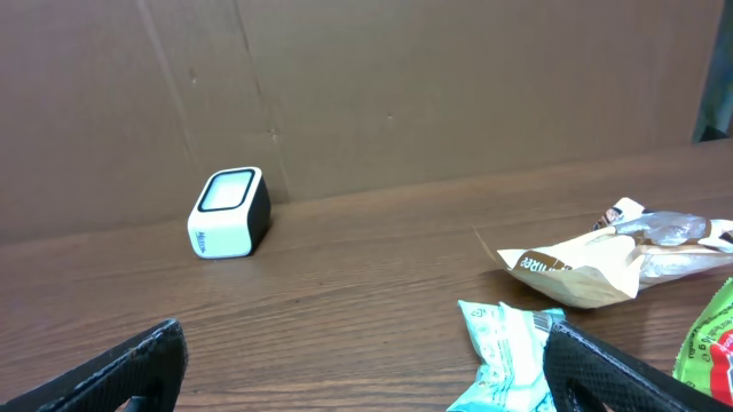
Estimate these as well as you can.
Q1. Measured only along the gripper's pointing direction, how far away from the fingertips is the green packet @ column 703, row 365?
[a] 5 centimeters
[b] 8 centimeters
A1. b

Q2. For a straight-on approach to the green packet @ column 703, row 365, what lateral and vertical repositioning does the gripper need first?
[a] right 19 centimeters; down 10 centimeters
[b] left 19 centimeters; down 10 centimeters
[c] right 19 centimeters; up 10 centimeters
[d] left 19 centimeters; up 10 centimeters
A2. a

